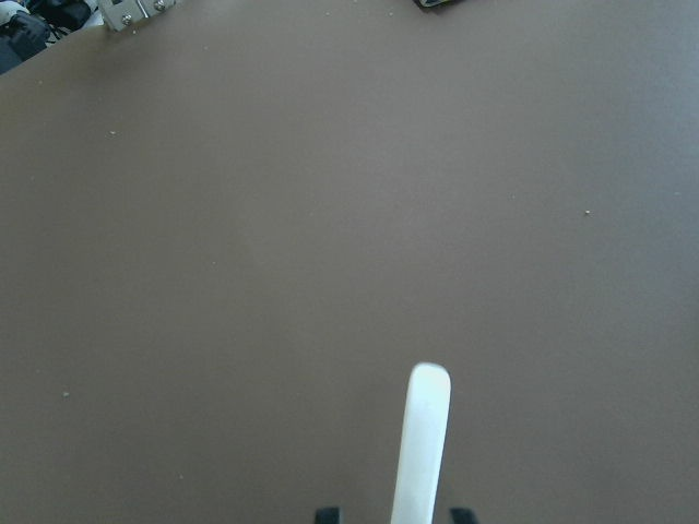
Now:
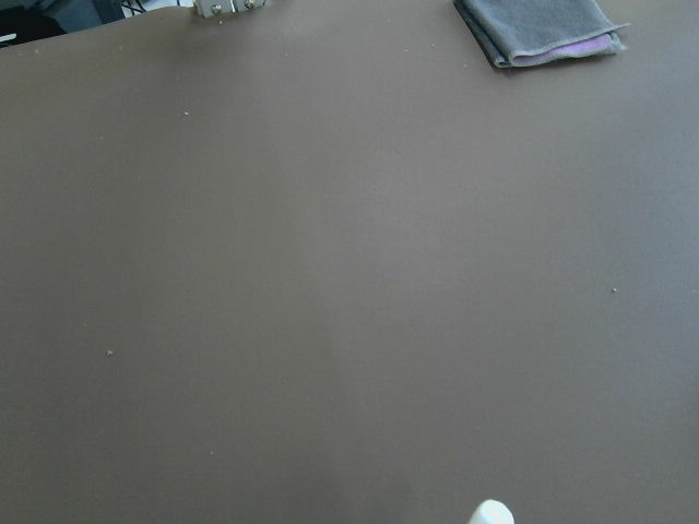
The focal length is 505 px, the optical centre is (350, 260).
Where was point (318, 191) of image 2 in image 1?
[256, 180]
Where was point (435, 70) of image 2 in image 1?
[360, 26]
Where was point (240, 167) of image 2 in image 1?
[173, 173]
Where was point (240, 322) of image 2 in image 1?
[194, 334]
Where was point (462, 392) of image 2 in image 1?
[437, 358]
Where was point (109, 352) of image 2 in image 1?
[65, 394]
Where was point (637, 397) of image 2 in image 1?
[631, 323]
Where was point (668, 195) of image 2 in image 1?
[632, 97]
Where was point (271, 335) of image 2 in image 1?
[227, 341]
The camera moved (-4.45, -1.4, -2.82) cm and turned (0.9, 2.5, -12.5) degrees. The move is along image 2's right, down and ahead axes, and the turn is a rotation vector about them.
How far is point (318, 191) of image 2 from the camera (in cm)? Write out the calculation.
In image 1: (256, 180)
Lens distortion: small
Corrected for the turn = (256, 180) rotated by (-0.9, -2.5, 12.5) degrees = (252, 166)
Parallax in x = 252 - 318 = -66 px
Pixels from centre = 252 - 350 = -98 px
Depth = (focal length * move right - pixels from centre * move ahead) / parallax = (505 * (-4.45) - (-98) * (-2.82)) / (-66) = (-2247.25 - 276.36) / (-66) = -2523.61 / (-66) = 38.2 cm
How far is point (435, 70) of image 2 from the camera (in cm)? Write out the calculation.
In image 1: (360, 26)
Lens distortion: small
Corrected for the turn = (360, 26) rotated by (-0.9, -2.5, 12.5) degrees = (387, 41)
Parallax in x = 387 - 435 = -48 px
Pixels from centre = 387 - 350 = 37 px
Depth = (focal length * move right - pixels from centre * move ahead) / parallax = (505 * (-4.45) - 37 * (-2.82)) / (-48) = (-2247.25 - (-104.34)) / (-48) = -2142.91 / (-48) = 44.6 cm
